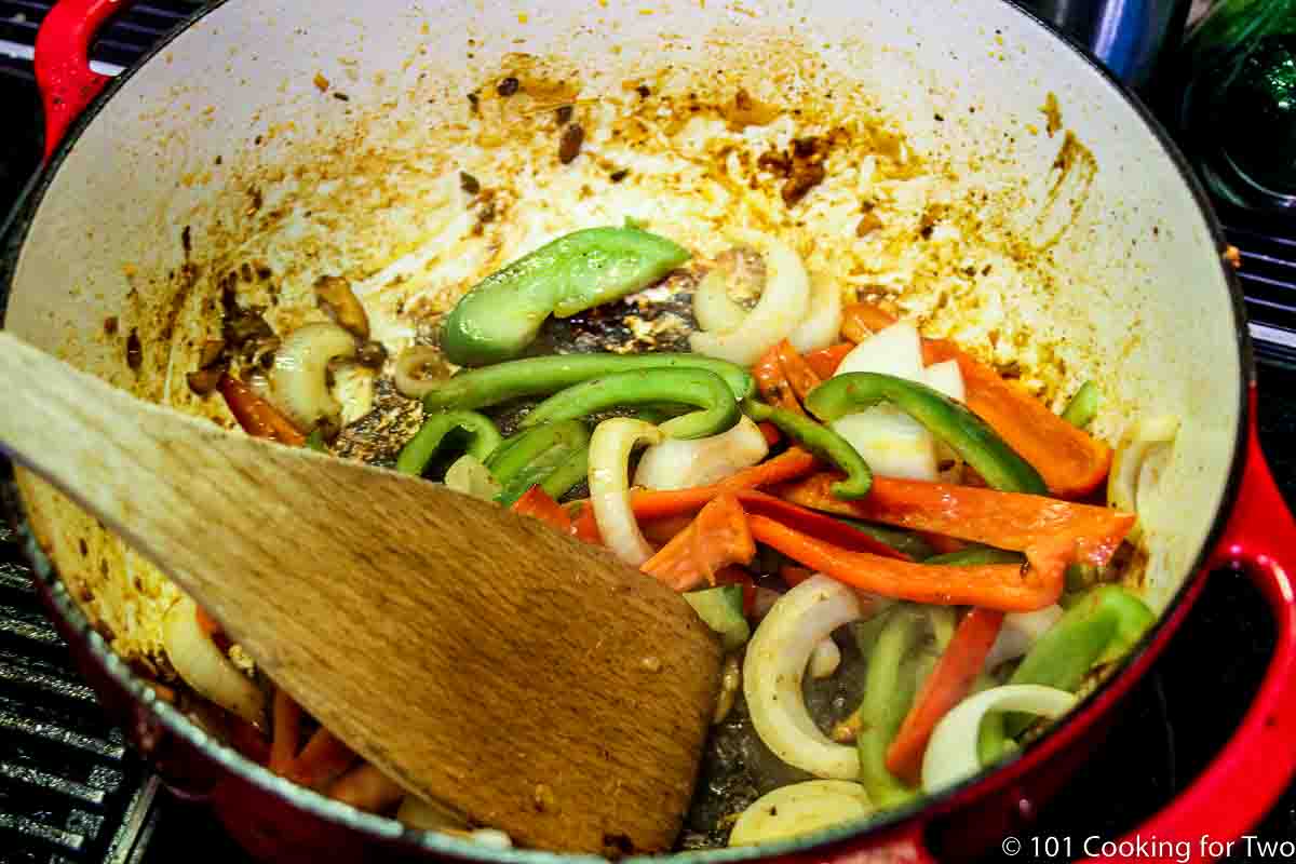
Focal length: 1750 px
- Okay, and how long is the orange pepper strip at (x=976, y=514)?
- 3.3 in
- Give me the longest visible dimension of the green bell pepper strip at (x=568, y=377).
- 3.4 in
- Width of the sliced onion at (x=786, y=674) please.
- 0.5 in
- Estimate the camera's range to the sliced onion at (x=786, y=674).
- 16.1 in
